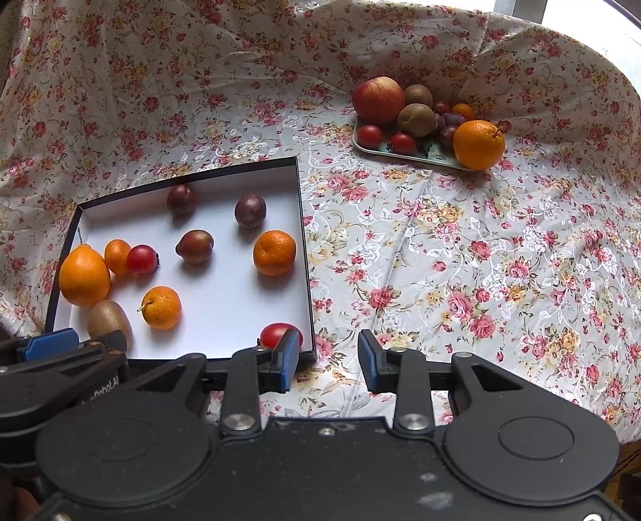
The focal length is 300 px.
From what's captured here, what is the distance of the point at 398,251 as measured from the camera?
11.62 inches

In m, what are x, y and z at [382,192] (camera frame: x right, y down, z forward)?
(0.062, -0.083, 0.339)

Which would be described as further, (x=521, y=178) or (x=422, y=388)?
(x=521, y=178)

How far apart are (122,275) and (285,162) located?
0.233m

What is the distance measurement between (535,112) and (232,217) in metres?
0.483

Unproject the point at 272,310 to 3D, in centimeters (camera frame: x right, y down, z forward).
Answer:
(-5.3, 4.4, 27.1)

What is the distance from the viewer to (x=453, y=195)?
335 millimetres

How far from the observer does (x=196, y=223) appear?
32.1 cm

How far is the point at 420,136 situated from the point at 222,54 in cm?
32.9

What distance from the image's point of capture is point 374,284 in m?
0.282

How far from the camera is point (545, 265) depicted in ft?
0.935

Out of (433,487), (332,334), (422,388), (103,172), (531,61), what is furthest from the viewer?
(103,172)

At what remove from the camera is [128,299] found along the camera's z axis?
0.277m

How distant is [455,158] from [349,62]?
8.76 inches

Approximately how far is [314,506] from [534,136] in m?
0.540

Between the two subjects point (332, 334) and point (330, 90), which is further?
point (330, 90)

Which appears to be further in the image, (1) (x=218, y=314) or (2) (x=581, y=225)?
(2) (x=581, y=225)

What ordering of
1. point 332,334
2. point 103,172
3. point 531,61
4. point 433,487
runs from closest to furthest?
1. point 433,487
2. point 332,334
3. point 531,61
4. point 103,172

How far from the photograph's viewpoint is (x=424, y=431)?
0.053 m

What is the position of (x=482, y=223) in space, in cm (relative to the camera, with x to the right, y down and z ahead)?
(17.8, -4.6, 31.2)

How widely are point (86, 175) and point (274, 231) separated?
38.4cm

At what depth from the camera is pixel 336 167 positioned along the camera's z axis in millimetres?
362

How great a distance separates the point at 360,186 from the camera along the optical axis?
0.344 metres
